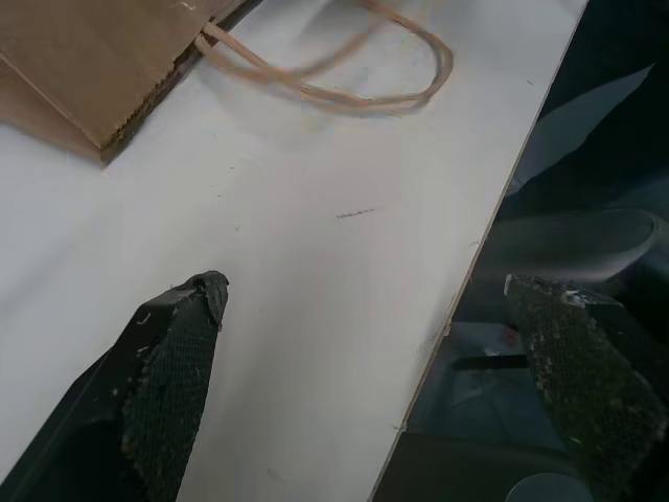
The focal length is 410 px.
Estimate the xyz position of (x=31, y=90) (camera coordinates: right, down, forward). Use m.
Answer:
(-0.095, -0.051, 0.127)

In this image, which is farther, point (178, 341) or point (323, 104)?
point (323, 104)

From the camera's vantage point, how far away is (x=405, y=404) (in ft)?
0.400

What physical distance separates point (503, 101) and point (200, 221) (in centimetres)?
15.0

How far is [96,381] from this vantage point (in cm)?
6.1

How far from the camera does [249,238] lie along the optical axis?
132 millimetres

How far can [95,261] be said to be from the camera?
11.7 cm

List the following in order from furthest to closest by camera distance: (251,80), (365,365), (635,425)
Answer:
(251,80) > (365,365) > (635,425)

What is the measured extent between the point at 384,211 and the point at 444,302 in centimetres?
3.9

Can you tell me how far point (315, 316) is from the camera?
4.99 inches

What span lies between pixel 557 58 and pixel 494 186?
0.343 feet

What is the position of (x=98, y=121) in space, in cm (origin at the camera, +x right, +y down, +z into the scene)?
(-7.2, -4.0, 12.5)

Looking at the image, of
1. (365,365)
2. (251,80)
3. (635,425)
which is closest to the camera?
(635,425)

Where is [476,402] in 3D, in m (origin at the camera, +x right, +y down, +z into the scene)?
(0.300, 0.315, 0.866)

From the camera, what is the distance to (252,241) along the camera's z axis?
13.2 centimetres

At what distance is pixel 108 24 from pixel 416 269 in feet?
0.413

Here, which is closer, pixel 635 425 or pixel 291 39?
pixel 635 425

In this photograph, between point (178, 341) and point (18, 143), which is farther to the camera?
point (18, 143)

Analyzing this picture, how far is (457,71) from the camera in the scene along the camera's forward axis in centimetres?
19.4

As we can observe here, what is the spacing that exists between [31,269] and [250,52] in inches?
4.31

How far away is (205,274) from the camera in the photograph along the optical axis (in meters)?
0.098

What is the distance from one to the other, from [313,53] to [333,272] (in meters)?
0.100

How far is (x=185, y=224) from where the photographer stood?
129 mm
